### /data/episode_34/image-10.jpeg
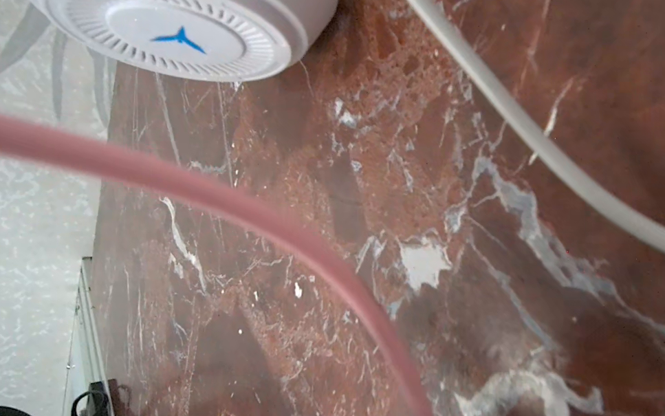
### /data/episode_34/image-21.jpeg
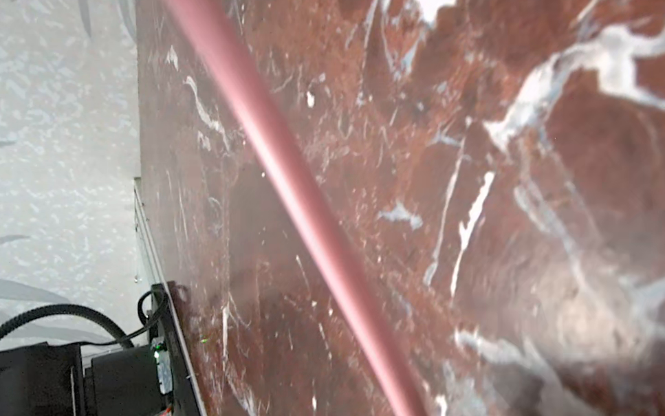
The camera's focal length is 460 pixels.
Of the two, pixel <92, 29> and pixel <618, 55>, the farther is pixel <92, 29>.
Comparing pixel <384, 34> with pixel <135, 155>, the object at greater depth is pixel <135, 155>.
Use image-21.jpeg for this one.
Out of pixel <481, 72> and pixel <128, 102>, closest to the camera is pixel <481, 72>.
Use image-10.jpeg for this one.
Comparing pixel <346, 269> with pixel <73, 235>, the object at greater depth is pixel <73, 235>.
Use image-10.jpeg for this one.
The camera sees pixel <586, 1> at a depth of 9.1cm.
